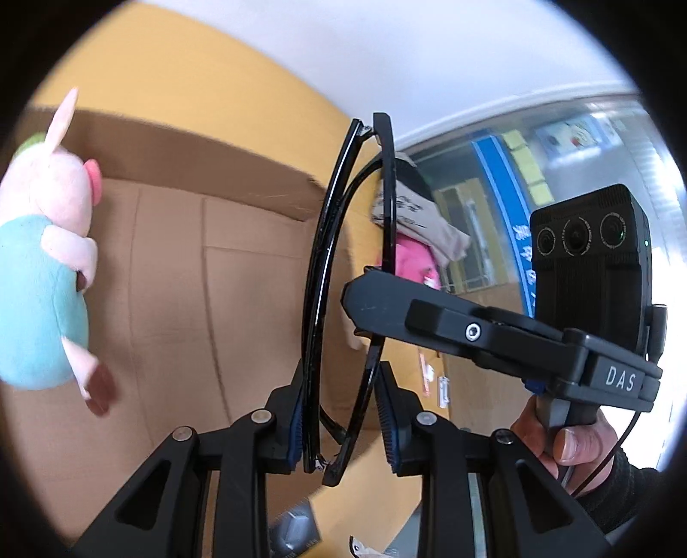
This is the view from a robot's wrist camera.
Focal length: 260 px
Query: Let me know the depth of the spot at pixel (182, 339). [m]
Result: 0.22
Query: Is the gap between the camera and the pink plush located at (414, 262) smaller than 0.3 m?
Result: No
Query: Is the beige cloth located at (423, 223) farther from the camera than the folded black sunglasses located at (320, 275)?
Result: Yes
Query: Say the depth of the open cardboard box located at (185, 275). [m]
Result: 0.23
Query: Could you check if the spot at pixel (253, 122) is closer to the camera than 0.2 m?
Result: No
Query: What's the distance between the open cardboard box located at (185, 275) and the spot at pixel (453, 324), in m?
Result: 0.25
Query: Hey, which is nearer the camera, the spot at pixel (453, 324) or the spot at pixel (543, 146)?
Result: spot at pixel (453, 324)
Query: quick check: the spot at pixel (372, 188) or the spot at pixel (464, 264) closer to cam?
Result: spot at pixel (372, 188)
